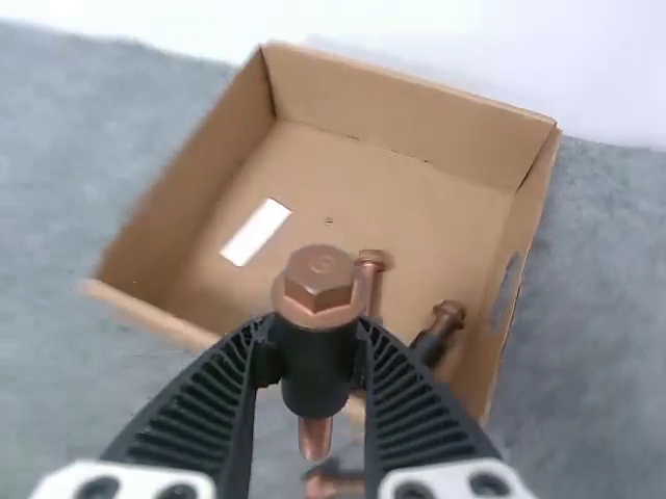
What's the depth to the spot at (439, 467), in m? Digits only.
0.077

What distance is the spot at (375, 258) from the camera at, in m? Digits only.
0.290

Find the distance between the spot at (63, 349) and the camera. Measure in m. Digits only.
0.275

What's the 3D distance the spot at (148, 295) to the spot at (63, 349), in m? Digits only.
0.058

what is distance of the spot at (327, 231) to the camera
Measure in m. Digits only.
0.309

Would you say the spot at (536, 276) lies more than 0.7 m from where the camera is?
no

